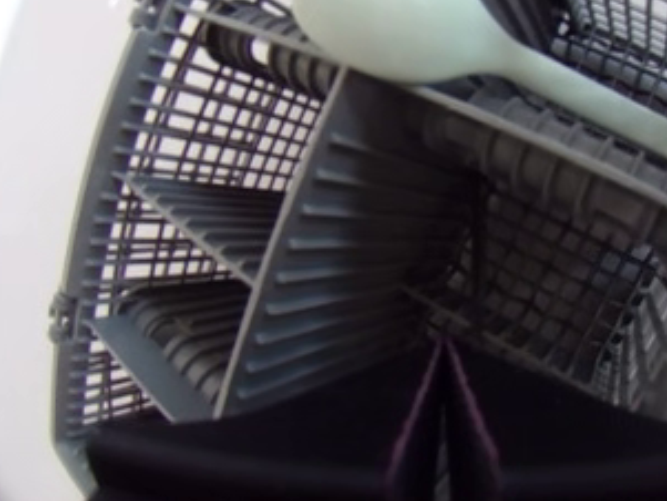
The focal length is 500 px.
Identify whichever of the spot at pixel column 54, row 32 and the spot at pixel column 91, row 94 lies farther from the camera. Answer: the spot at pixel column 54, row 32
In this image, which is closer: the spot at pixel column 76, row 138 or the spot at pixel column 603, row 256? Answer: the spot at pixel column 603, row 256
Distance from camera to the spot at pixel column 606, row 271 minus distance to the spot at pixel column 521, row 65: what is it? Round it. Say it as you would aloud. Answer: seven centimetres
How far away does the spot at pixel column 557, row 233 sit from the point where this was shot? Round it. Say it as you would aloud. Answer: eighteen centimetres
